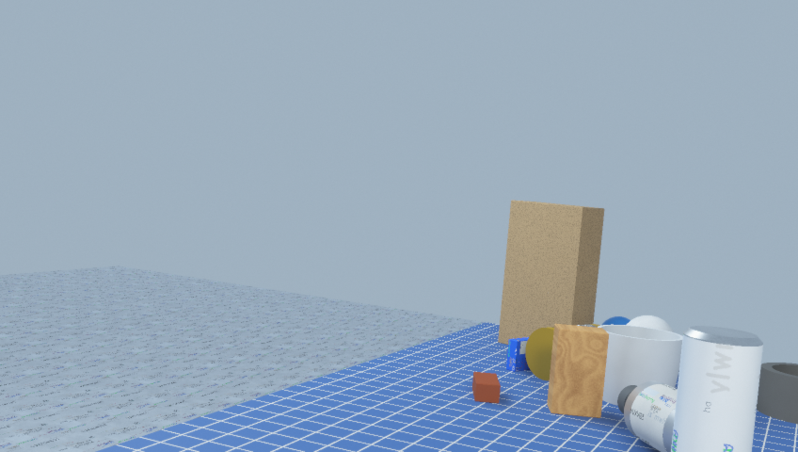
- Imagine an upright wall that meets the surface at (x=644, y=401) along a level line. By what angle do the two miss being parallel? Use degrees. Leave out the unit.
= 33
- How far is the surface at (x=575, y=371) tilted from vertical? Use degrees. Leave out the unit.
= 0
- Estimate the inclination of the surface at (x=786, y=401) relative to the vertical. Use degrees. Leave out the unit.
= 0
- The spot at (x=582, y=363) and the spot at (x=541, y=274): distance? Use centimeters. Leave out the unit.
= 35
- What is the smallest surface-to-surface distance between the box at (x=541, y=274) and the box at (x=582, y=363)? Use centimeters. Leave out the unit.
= 27
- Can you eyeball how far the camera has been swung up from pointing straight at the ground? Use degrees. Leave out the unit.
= 87
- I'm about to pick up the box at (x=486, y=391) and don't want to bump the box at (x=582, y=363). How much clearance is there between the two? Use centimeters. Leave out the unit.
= 5
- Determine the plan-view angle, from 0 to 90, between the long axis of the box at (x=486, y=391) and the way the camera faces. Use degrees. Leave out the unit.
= 2
